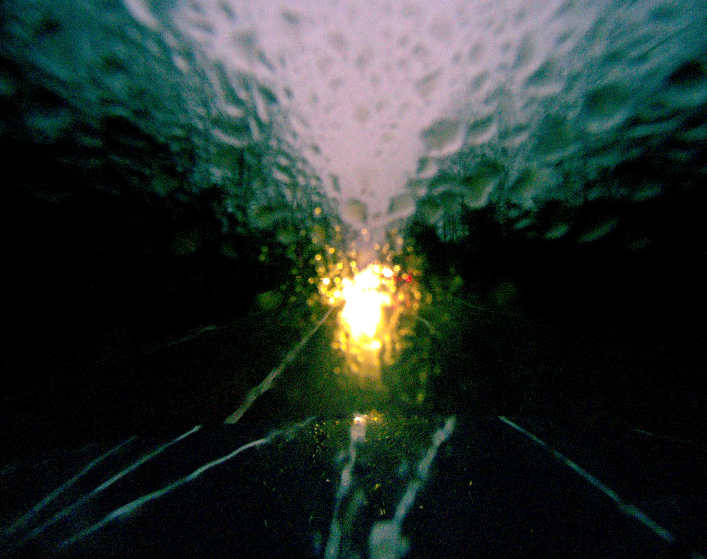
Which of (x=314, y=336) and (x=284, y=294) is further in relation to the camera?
(x=284, y=294)

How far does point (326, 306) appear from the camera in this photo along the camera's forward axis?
51.6 ft

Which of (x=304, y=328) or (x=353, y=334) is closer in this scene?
(x=353, y=334)

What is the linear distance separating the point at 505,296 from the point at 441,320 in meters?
13.7

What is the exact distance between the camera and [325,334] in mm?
7975

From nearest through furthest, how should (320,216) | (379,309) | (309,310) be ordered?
(379,309)
(309,310)
(320,216)

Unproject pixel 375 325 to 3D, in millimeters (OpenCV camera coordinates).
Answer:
(749, 1530, 9154)

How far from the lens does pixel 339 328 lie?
28.5ft

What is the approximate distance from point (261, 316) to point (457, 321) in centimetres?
898

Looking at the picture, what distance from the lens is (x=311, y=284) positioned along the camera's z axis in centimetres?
4795

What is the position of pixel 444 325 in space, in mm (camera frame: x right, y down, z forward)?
(2940, 1480, 8763)

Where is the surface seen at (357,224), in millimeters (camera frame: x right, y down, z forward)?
(1108, -14651, 72781)

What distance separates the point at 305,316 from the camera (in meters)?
11.9

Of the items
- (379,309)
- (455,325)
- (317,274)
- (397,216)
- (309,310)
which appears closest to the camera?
(455,325)

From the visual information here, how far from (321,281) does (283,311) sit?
1584 inches

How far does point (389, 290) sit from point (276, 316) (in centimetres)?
1525

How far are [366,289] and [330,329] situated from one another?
16.6 m

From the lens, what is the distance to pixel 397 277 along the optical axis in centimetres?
2500

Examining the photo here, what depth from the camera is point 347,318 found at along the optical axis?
1040cm

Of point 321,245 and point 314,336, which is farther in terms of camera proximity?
point 321,245

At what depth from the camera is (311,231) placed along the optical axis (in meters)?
44.4

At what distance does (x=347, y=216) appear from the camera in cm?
7173

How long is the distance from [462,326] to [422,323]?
126 centimetres
